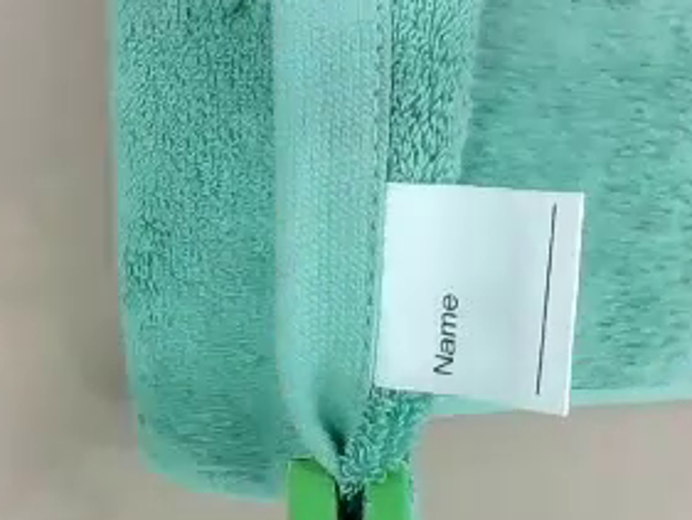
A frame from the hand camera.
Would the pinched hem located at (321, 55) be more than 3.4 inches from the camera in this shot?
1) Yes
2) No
1
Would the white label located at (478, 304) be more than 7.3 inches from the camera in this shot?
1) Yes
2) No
2
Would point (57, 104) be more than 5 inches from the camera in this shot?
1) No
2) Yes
2
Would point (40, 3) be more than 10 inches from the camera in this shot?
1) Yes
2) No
2
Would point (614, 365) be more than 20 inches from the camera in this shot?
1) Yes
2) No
2
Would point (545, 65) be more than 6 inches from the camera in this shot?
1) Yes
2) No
1
